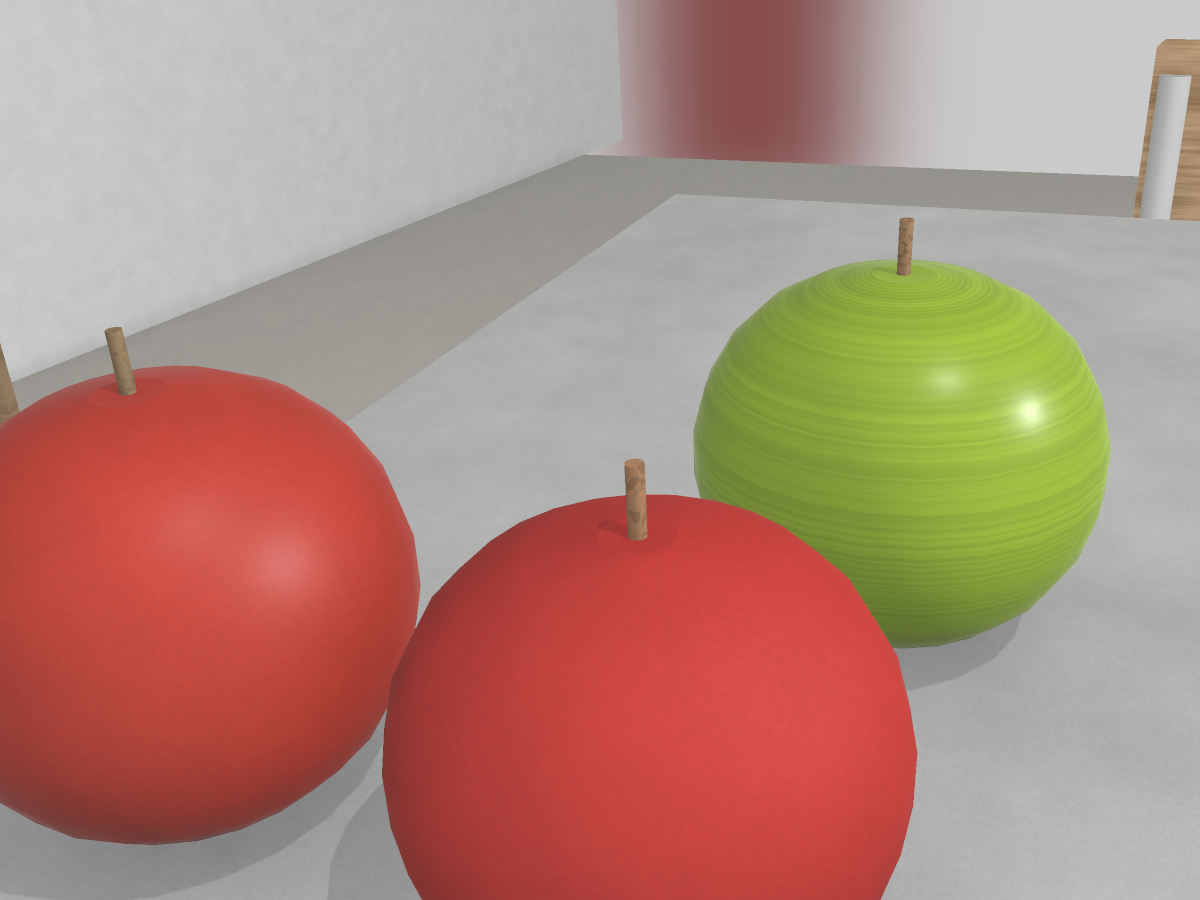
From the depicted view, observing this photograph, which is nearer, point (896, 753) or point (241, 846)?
point (896, 753)

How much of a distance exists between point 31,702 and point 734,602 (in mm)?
96

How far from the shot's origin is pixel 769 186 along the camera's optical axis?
4.225m

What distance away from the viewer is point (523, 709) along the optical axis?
0.136 meters

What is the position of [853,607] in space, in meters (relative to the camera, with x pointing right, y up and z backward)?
(0.032, -0.020, -0.154)

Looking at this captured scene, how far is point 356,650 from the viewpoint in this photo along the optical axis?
0.181m

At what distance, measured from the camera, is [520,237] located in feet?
12.456

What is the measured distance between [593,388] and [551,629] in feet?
0.758

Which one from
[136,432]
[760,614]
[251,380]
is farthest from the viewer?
[251,380]

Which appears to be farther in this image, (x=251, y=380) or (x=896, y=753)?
(x=251, y=380)

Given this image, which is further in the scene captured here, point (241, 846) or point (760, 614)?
point (241, 846)

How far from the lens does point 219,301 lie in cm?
336.2

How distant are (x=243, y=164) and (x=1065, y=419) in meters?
3.426

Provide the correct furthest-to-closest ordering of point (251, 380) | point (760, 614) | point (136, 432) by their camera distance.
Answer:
1. point (251, 380)
2. point (136, 432)
3. point (760, 614)

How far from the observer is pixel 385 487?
0.198m

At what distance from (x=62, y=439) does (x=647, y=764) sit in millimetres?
100

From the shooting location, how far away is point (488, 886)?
0.137 metres

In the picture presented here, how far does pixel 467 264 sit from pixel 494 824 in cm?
349.6

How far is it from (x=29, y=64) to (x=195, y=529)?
302.3 cm

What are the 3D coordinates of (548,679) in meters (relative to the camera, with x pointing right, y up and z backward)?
(-0.006, -0.026, -0.137)

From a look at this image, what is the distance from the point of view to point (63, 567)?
16.2 cm

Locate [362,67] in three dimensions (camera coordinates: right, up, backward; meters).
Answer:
(-0.727, 1.170, -3.694)

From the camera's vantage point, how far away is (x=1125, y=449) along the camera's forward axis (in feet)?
1.025
